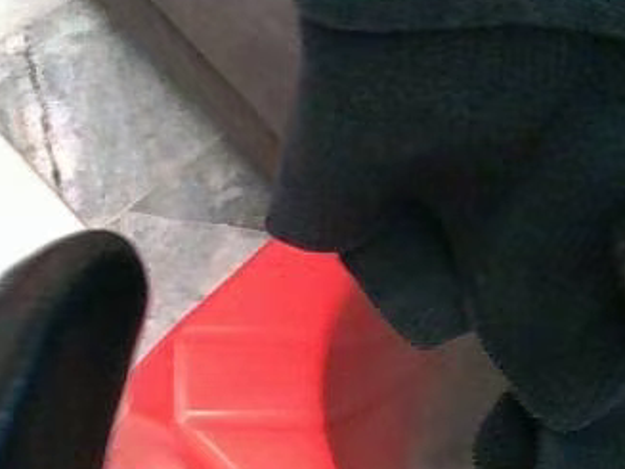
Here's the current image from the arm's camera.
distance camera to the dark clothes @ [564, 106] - 4.3 inches.
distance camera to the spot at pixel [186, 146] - 38.2 inches.
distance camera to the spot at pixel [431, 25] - 4.5 inches.
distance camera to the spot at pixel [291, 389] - 16.6 inches.
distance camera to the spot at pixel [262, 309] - 17.4 inches.
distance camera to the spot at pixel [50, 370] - 2.7 inches.
